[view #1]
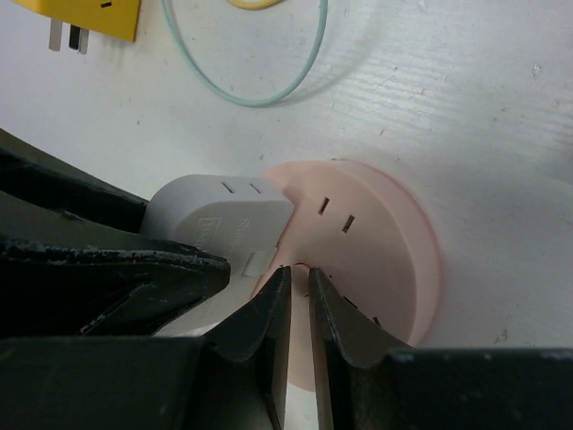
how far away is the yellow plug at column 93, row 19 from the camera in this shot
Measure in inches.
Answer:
The depth is 8.9 inches.
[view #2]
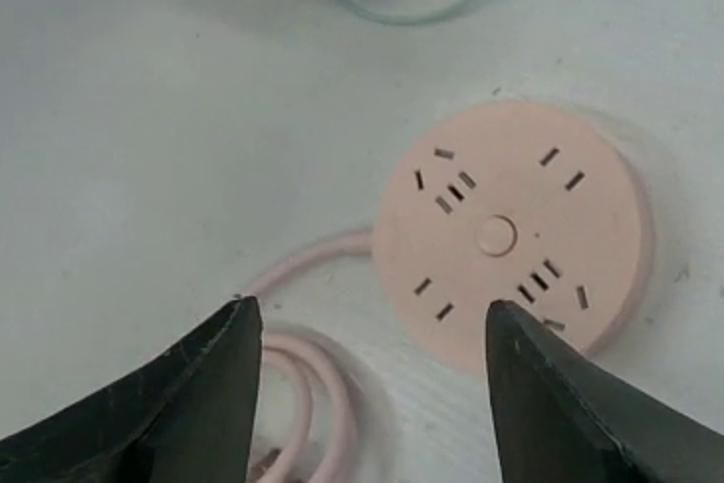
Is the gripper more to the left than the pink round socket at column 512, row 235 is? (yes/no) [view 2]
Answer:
yes
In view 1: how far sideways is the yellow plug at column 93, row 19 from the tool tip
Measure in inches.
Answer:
It comes to 5.1 inches to the left.
